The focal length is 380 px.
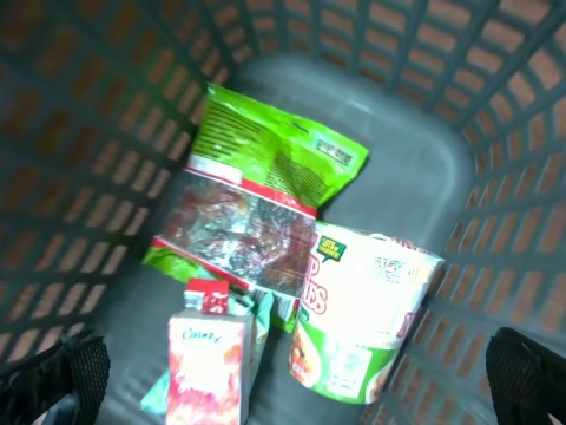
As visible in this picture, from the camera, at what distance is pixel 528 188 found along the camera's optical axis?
20.2cm

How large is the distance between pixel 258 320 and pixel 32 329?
149 millimetres

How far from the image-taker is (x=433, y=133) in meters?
0.300

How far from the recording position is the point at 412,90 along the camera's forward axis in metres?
0.280

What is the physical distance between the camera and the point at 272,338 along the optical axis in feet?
1.010

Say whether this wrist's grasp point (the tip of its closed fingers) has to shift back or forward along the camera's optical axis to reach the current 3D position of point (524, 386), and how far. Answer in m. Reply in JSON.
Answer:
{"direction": "back", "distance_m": 0.018}

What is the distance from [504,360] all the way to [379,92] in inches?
10.08

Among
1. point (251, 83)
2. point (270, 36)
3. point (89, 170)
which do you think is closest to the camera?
point (89, 170)

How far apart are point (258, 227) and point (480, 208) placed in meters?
0.160

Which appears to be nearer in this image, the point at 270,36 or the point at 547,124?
the point at 547,124

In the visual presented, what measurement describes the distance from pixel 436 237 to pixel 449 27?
0.153m

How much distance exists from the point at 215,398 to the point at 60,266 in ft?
0.421

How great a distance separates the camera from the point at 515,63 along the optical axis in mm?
201

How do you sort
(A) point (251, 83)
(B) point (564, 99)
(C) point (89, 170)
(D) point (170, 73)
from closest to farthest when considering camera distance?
(B) point (564, 99), (C) point (89, 170), (D) point (170, 73), (A) point (251, 83)

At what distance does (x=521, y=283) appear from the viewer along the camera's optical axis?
0.569ft

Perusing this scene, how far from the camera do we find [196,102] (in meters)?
0.293

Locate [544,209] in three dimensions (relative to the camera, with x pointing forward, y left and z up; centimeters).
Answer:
(17.9, -12.7, 0.1)

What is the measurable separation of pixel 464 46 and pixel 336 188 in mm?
133

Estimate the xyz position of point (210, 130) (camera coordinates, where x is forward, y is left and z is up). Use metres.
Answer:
(0.305, 0.057, 0.065)

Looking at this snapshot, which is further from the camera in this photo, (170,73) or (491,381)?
(170,73)

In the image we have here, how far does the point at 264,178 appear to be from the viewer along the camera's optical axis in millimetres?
296

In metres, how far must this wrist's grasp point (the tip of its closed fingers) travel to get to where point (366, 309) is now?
0.130

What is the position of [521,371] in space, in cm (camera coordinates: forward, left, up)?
(7.7, -5.0, -3.3)

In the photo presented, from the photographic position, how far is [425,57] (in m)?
0.239

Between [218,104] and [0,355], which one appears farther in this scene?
[218,104]

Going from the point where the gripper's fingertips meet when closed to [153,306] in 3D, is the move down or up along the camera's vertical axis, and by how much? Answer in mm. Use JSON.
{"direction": "down", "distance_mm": 44}

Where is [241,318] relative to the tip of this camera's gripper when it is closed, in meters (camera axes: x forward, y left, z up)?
(0.158, 0.031, -0.035)
